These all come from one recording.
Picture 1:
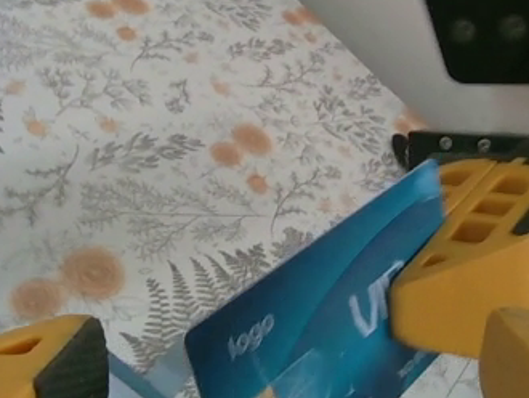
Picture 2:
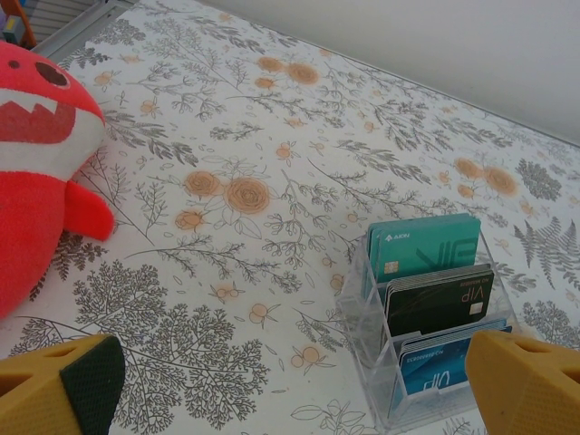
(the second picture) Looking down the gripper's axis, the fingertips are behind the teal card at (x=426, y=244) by 6 inches.
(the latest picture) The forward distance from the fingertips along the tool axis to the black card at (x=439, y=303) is 5 inches.
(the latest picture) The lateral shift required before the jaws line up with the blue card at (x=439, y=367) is 4 inches to the right.
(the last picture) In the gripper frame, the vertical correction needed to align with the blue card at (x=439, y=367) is 4 inches down.
